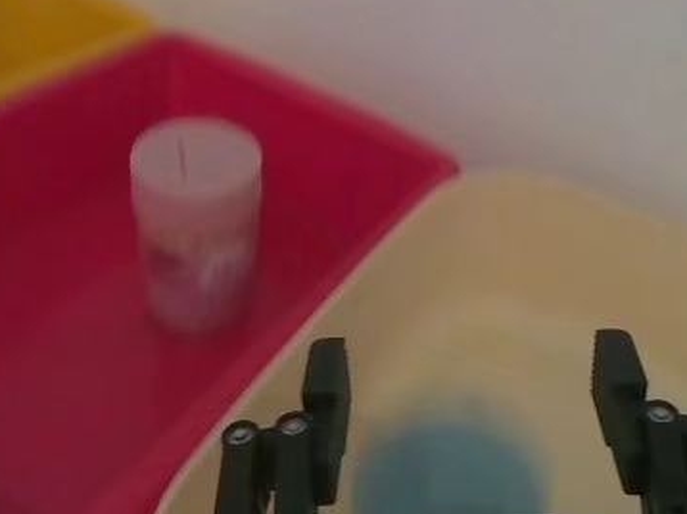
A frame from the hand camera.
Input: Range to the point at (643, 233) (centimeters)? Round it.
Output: ~33 cm
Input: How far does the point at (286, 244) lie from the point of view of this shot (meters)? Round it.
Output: ~0.39 m
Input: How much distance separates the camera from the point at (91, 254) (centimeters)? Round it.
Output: ~37 cm
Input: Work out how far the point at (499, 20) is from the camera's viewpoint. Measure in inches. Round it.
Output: ~15 in
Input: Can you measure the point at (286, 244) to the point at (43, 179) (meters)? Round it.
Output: ~0.12 m
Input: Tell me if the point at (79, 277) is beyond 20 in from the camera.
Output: no
